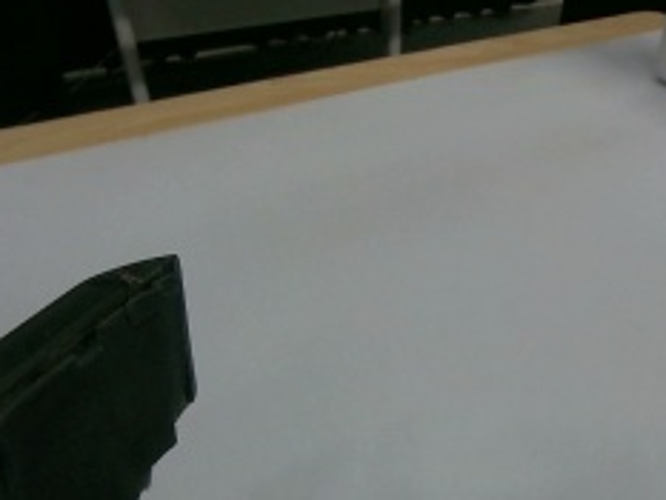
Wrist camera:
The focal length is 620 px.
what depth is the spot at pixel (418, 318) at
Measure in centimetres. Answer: 26.6 cm, roughly.
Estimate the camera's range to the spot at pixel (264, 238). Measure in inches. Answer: Estimated at 12.6 in.
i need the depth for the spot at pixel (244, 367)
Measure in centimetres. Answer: Roughly 25.1 cm from the viewpoint.
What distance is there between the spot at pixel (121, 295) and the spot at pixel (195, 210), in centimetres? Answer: It comes to 26.7 cm.
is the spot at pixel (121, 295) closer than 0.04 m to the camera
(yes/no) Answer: No.
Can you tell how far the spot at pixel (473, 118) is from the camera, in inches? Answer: 16.6 in or so.
